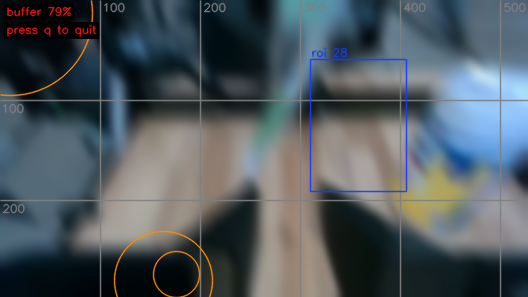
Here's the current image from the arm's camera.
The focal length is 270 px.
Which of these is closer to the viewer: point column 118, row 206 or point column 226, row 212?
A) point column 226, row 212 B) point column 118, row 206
A
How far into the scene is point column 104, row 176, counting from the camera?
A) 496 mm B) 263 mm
A
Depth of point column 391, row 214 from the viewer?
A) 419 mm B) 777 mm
A
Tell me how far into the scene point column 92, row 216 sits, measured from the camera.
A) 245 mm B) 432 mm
B
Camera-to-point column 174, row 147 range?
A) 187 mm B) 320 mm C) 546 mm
C
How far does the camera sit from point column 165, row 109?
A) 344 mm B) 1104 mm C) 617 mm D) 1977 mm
C
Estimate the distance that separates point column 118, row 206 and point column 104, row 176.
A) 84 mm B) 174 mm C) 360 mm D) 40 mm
A
